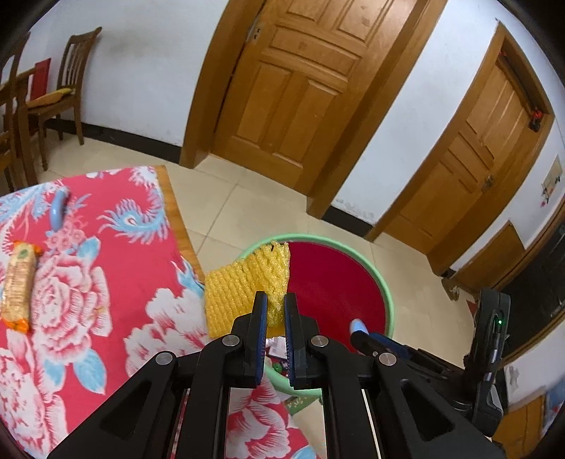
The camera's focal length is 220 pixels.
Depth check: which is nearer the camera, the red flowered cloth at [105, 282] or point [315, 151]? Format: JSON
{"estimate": "red flowered cloth at [105, 282]"}
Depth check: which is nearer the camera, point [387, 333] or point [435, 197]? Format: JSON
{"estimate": "point [387, 333]"}
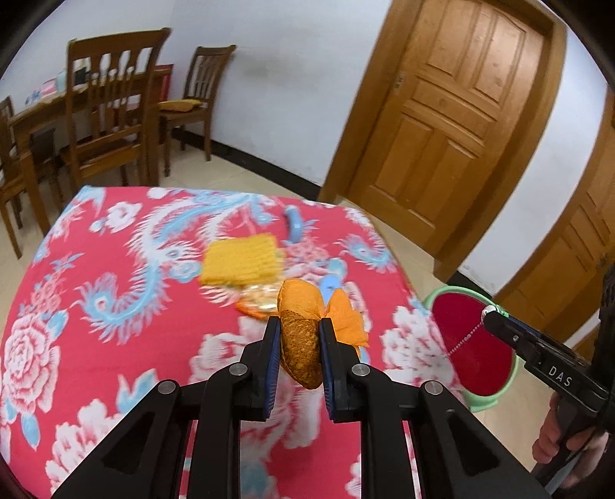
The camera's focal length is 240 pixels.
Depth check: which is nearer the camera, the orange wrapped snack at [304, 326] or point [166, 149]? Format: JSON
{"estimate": "orange wrapped snack at [304, 326]"}
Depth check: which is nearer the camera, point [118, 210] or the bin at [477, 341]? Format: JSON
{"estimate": "point [118, 210]"}
